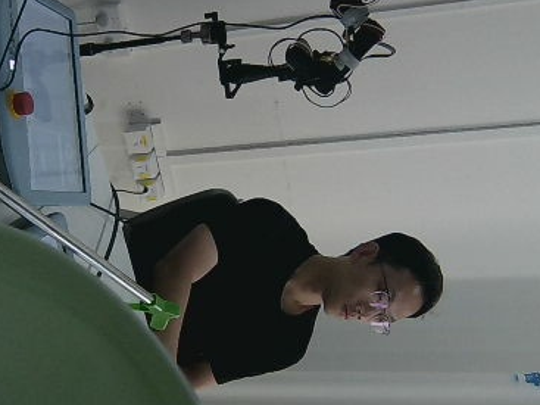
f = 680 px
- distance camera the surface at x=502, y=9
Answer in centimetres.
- 218.5 centimetres
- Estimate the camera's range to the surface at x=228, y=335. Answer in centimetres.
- 162.3 centimetres
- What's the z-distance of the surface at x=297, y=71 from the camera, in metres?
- 1.036 metres
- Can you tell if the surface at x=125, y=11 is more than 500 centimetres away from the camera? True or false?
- False
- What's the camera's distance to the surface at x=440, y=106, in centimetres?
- 234.0 centimetres
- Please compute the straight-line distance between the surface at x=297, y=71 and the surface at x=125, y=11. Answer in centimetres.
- 146.4 centimetres
